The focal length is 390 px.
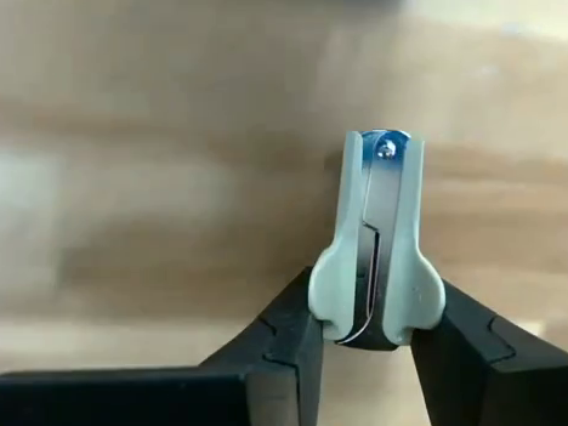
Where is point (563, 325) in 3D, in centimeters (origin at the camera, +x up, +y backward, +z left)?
(-3.8, -12.1, -9.3)

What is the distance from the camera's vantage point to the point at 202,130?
112 mm

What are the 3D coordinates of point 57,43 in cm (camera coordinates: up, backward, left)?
(4.4, -10.8, 5.7)

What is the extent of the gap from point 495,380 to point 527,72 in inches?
3.76

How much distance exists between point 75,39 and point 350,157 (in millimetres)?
77

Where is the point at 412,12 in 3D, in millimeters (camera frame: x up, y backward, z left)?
(56, -107, -36)

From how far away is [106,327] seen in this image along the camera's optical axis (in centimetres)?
11.9

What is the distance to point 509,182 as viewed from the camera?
0.114 metres

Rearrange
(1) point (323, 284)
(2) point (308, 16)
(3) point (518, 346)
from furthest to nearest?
(2) point (308, 16)
(1) point (323, 284)
(3) point (518, 346)

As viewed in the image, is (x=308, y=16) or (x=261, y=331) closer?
(x=261, y=331)

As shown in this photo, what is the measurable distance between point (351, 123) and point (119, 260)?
2.98 inches

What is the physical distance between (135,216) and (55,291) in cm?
3.1

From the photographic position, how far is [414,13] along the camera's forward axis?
107 mm

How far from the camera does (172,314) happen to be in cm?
11.9

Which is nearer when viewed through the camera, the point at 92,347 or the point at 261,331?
the point at 261,331

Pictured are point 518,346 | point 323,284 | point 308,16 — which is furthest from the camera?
point 308,16

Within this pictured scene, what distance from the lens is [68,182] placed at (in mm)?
113

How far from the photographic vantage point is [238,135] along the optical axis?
0.112 metres

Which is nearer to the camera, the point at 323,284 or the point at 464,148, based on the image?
the point at 323,284

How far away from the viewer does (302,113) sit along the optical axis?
0.111m

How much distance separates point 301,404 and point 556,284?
0.334ft

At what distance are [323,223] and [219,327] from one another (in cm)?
4.3

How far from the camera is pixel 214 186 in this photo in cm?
11.4
